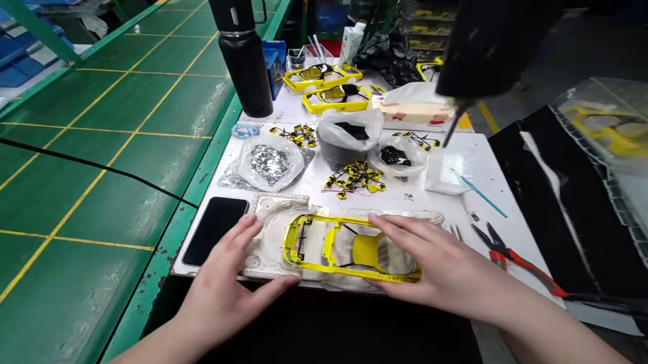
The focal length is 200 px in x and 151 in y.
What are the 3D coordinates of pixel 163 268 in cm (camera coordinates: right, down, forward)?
(-27.0, 19.4, 29.6)

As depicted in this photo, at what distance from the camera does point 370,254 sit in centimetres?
31.0

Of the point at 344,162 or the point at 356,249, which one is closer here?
the point at 356,249

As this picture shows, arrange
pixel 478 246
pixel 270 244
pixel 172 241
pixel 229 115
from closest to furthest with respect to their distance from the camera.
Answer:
pixel 270 244 → pixel 172 241 → pixel 478 246 → pixel 229 115

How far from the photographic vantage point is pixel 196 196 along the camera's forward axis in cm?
37.6

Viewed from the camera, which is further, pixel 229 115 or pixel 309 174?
pixel 229 115

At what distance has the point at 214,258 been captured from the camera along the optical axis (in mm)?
212

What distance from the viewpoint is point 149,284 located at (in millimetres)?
282

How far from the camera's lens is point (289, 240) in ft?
0.870

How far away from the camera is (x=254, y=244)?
0.274 metres

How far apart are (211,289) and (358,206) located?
0.283m

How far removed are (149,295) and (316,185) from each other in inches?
14.72

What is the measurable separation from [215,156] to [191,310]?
379mm

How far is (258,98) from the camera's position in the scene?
0.480 metres

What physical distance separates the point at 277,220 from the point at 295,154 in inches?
6.94

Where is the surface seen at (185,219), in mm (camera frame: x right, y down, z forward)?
(-265, 95, 350)

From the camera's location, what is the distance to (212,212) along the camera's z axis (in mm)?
348

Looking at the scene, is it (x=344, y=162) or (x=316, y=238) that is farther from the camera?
(x=344, y=162)

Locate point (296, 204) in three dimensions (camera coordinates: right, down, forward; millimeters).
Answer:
(-46, 51, 332)

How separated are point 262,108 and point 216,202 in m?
0.340

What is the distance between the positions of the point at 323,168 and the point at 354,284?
0.282 metres

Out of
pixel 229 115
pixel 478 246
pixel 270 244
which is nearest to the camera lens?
pixel 270 244

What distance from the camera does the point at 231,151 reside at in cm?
44.0
